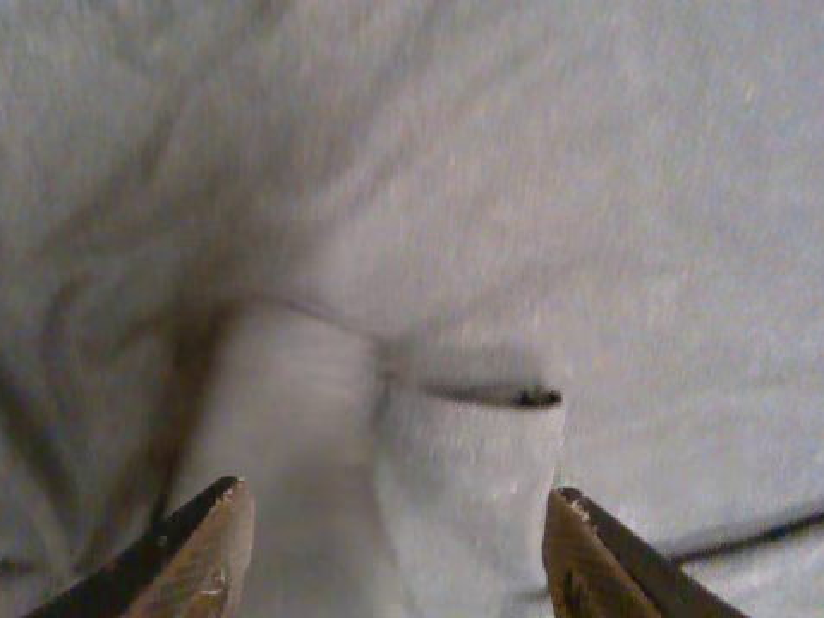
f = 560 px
Please estimate how far the grey garment @ 596,198 lies ahead of the gripper tips along its pointing axis.
~0.122 m
Determine the lateral and vertical displacement of the end effector required to align it with the grey garment @ 596,198 in the end effector's frame.
0.069 m to the right, 0.022 m up
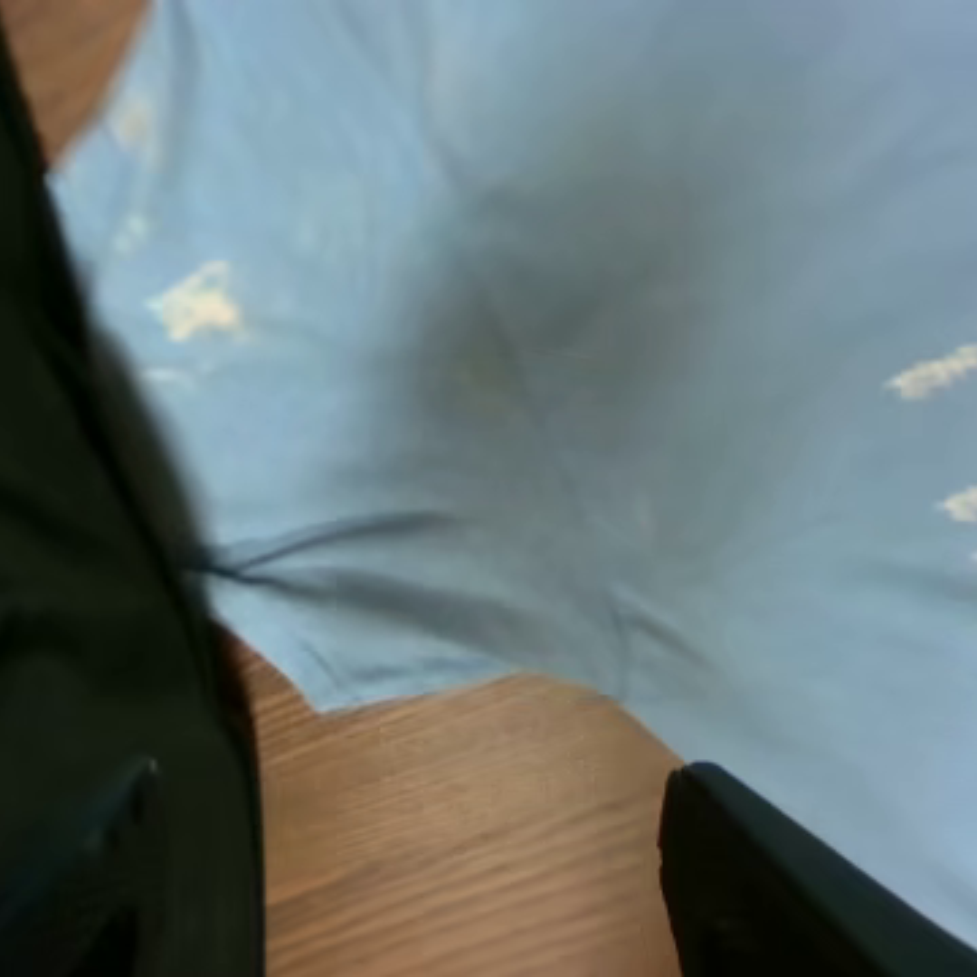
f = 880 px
Please estimate how far the grey garment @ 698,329 lies ahead of the gripper tips along its pointing axis.
~0.160 m
Determine the lateral and vertical displacement of the end effector required to align it with the grey garment in the end effector's frame.
0.075 m to the right, 0.011 m up
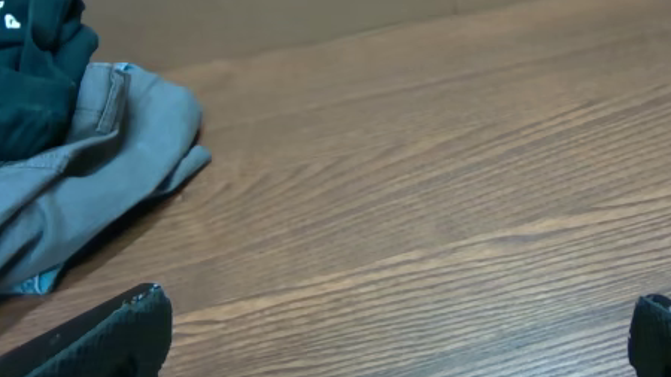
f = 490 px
Please estimate how far the grey garment @ 17,213 lies ahead of the gripper tips along its pointing axis.
~0.165 m
